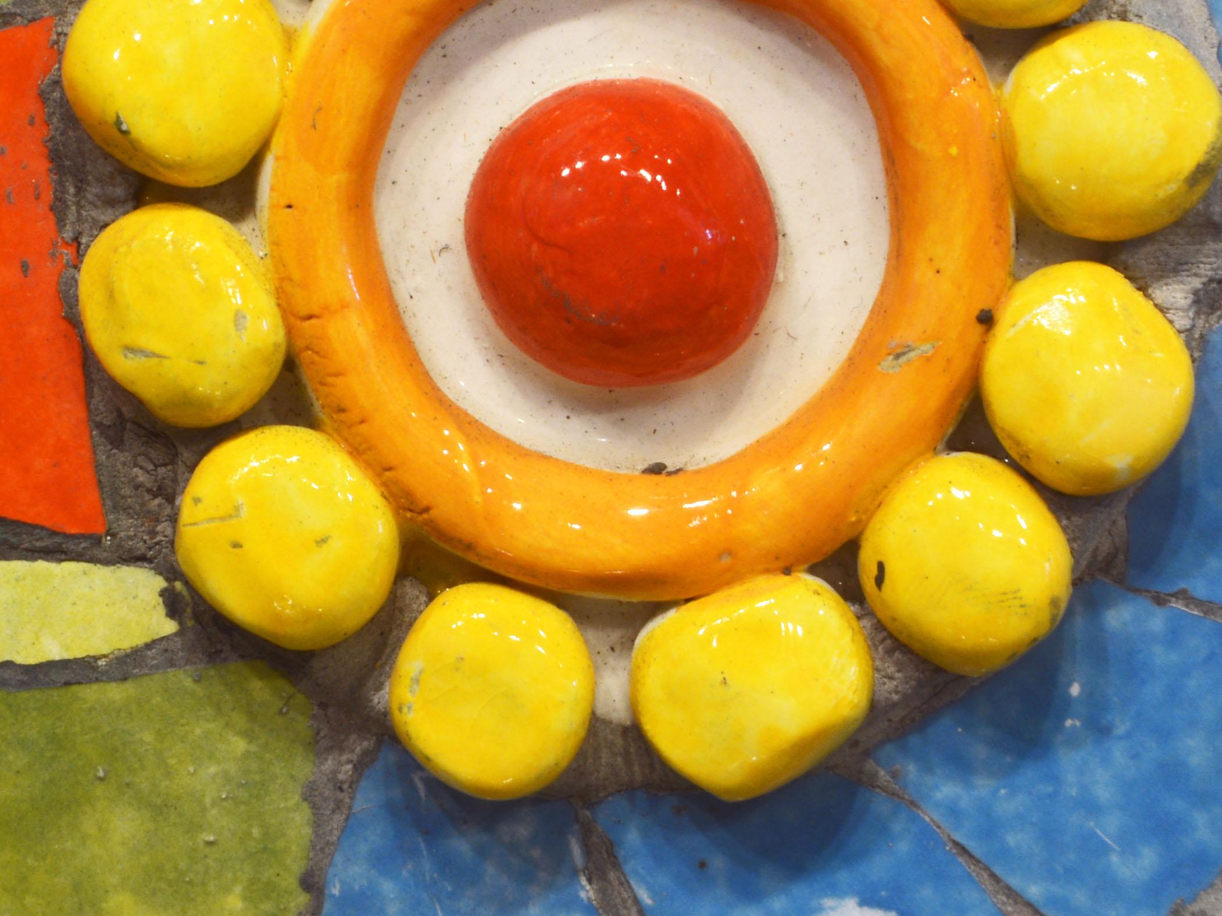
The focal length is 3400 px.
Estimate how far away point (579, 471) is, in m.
0.365
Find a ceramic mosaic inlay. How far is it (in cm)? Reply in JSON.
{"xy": [70, 362], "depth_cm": 37.3}
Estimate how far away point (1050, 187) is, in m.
0.357
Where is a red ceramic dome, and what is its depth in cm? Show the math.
Pixel: (623, 233)
Edges: (510, 126), (740, 346)
Size in the image = sqrt((740 - 510)^2 + (346 - 126)^2) = 318 px
Real size: about 3.3 cm
Depth = focal length * real size / size in the image = 3400 * 3.3 / 318 = 35.3 cm
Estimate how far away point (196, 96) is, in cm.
35.7
